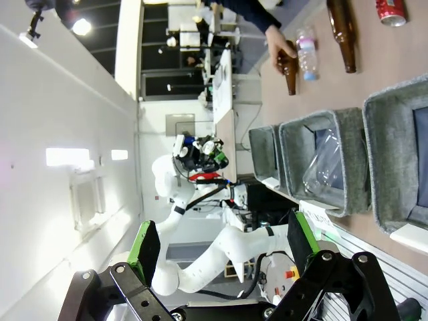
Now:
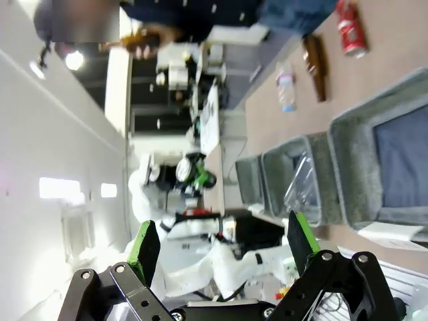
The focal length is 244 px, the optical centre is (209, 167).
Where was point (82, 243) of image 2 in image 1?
[92, 209]
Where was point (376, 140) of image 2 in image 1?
[415, 125]
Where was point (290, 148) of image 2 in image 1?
[312, 122]
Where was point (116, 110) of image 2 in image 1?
[126, 73]
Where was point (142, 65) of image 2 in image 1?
[153, 27]
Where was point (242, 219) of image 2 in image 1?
[255, 186]
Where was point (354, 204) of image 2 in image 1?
[386, 198]
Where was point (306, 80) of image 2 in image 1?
[331, 47]
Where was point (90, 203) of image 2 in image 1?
[100, 168]
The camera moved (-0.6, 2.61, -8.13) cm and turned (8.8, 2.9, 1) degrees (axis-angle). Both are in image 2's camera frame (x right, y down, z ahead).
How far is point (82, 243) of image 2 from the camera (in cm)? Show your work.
Match in image 1: (92, 209)
Lens distortion: too large to triangulate
Depth ≈ 272.3 cm
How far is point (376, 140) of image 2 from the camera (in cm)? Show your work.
Match in image 1: (415, 125)
Lens distortion: too large to triangulate
Depth ≈ 39.6 cm
